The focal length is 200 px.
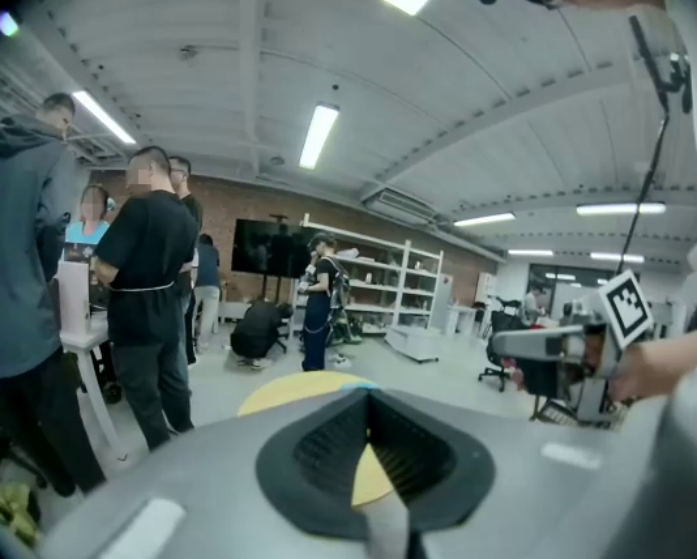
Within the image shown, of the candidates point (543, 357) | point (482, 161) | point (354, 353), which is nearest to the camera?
point (543, 357)

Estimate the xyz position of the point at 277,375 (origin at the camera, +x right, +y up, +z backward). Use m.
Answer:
(-0.773, -1.012, -1.917)

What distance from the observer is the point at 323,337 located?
1.979 m

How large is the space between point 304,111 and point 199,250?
1.979 metres

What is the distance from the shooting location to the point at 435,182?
284.4cm

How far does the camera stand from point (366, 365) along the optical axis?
8.196 feet

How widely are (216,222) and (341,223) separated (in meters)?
2.335

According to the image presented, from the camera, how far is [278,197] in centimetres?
348.7

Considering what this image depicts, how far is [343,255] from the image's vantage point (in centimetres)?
333.7

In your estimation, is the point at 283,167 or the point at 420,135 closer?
the point at 420,135

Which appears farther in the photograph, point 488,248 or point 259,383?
point 488,248

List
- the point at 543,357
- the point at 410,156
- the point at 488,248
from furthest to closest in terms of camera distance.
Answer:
the point at 488,248, the point at 410,156, the point at 543,357

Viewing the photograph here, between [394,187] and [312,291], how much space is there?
7.517ft

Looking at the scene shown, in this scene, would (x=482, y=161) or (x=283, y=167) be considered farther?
(x=283, y=167)

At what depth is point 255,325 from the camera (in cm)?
197.5

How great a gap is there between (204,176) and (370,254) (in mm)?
3497

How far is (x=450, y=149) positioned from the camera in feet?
5.842

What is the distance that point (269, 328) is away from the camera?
2.063 m

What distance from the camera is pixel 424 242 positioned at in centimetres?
473.8

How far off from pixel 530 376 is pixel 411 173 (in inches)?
127.59

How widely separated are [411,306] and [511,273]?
377.6 centimetres

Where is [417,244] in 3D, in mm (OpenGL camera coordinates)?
(1677, 870, -4647)

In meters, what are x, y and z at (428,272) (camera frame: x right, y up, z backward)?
(1.794, 0.175, -4.192)
